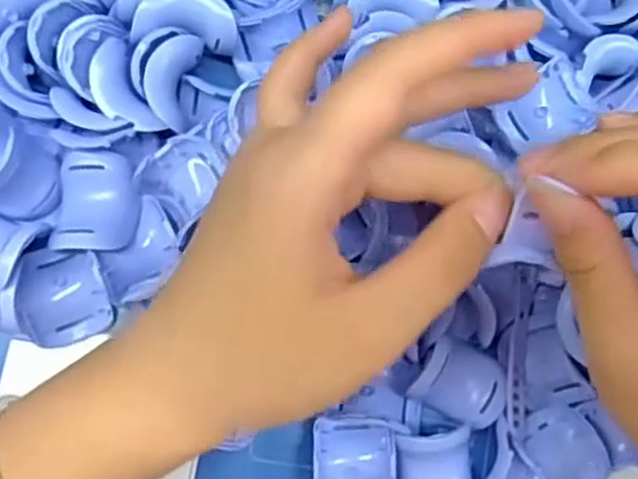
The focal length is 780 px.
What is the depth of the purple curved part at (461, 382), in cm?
30.0
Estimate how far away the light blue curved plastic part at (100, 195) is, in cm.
29.3
